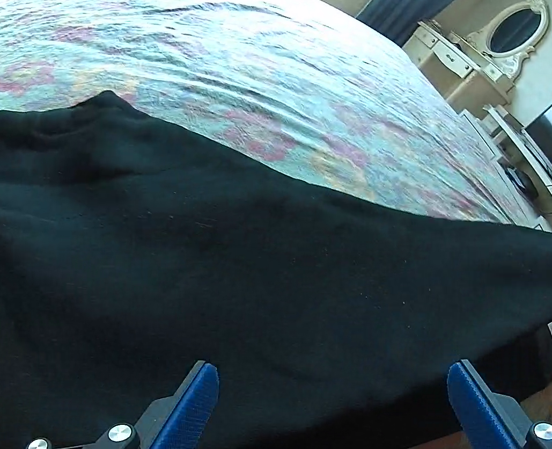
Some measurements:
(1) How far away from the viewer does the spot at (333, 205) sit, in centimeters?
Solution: Around 25.7cm
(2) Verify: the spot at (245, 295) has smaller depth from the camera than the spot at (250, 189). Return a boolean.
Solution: True
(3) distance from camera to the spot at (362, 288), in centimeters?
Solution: Around 21.9cm
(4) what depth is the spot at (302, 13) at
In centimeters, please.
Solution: Around 89.0cm
